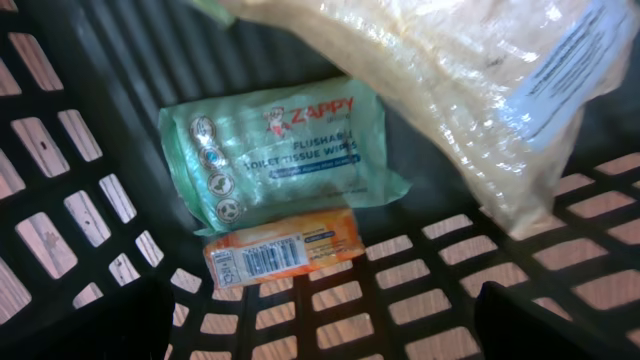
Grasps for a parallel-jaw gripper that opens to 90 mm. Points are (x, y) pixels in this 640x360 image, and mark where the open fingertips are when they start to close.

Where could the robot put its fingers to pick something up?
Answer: [[205, 232], [371, 225]]

